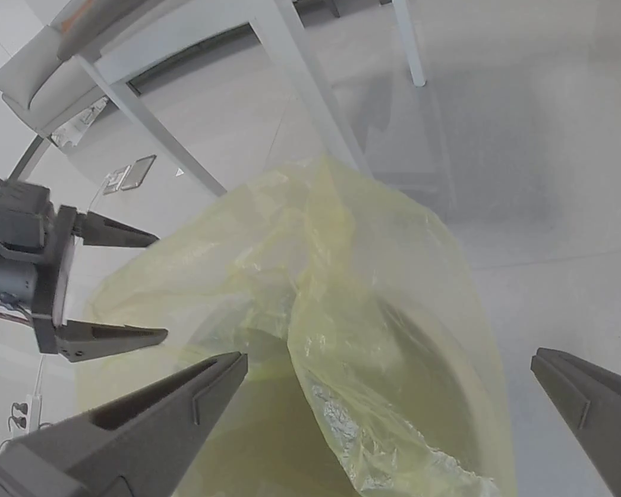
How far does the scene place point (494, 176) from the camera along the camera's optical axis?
1.411 ft

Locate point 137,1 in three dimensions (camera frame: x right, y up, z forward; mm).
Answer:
(-179, 219, 225)

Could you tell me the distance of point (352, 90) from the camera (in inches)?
28.19

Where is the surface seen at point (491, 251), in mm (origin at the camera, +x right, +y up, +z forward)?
(252, -10, 386)

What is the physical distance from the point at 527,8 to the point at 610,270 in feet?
2.725

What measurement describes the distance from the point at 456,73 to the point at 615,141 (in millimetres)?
385

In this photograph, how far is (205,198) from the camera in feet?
2.528

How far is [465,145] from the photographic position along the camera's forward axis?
1.587 feet

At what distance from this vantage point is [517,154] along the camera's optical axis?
424 millimetres

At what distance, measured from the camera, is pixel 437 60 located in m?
0.629

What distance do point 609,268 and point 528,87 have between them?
1.346ft

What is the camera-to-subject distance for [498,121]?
0.470m

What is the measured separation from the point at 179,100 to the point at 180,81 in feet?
0.815

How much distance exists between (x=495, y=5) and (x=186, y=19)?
94.5cm

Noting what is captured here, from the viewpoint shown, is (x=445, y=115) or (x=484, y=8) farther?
(x=484, y=8)

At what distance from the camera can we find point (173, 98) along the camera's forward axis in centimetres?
130.0

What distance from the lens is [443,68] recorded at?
1.984ft

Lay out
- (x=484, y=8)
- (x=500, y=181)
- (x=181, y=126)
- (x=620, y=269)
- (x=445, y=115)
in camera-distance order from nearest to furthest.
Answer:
(x=620, y=269) < (x=500, y=181) < (x=445, y=115) < (x=484, y=8) < (x=181, y=126)

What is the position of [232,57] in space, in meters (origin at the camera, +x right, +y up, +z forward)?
(-0.387, 0.833, 1.242)

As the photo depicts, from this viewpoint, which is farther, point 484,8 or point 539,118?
point 484,8

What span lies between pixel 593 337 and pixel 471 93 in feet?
1.693

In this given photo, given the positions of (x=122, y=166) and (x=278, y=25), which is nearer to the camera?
(x=278, y=25)

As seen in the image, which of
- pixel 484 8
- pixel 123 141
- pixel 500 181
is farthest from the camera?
pixel 123 141
